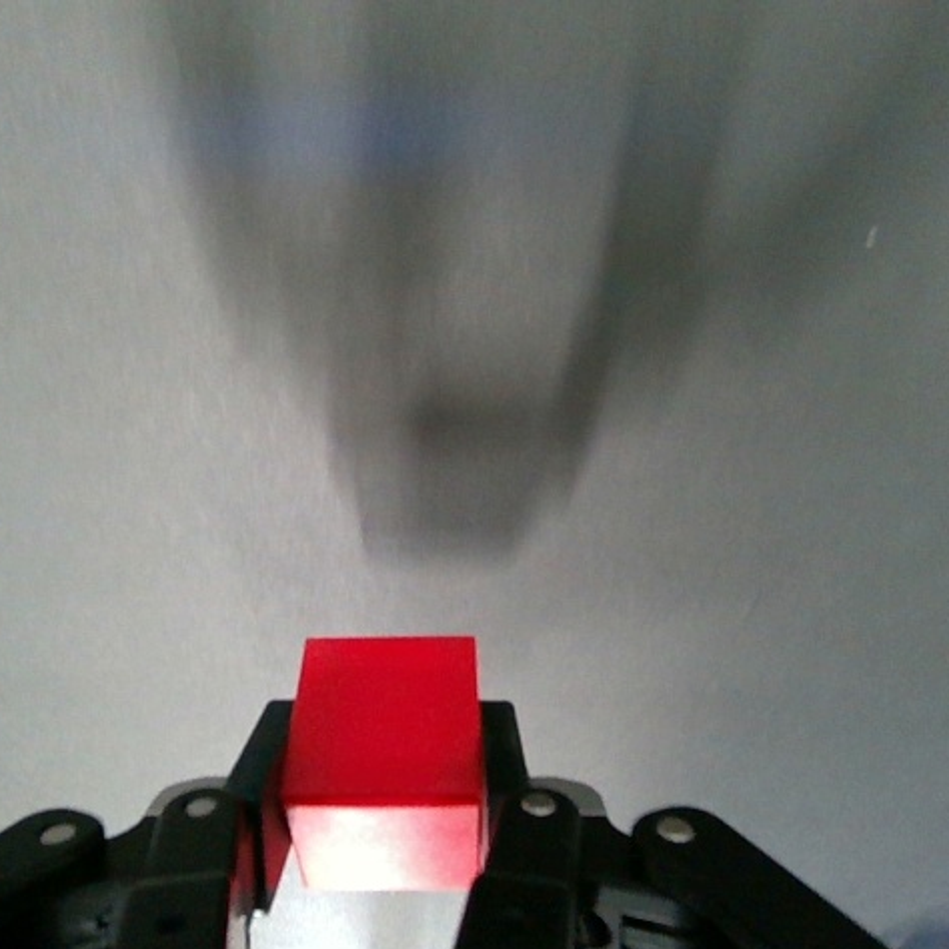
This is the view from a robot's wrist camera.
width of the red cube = 0.03 m.
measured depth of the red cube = 0.14 m.
